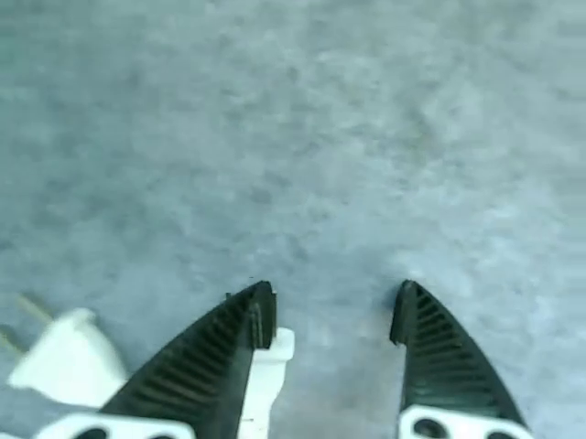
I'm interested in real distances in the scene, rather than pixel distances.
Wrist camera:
Straight-line distance, the spot at pixel (x=406, y=184) to the spot at pixel (x=425, y=180): 0.6 centimetres.
A string stretched from the spot at pixel (x=322, y=128) to the spot at pixel (x=151, y=63) would measure 4.9 centimetres.
The spot at pixel (x=151, y=63) has a depth from the camera of 11.0 centimetres.
As far as I can tell, the spot at pixel (x=461, y=155) is 11.6 centimetres from the camera.
The spot at pixel (x=317, y=310) and the spot at pixel (x=550, y=68) sit about 9.3 centimetres from each other.
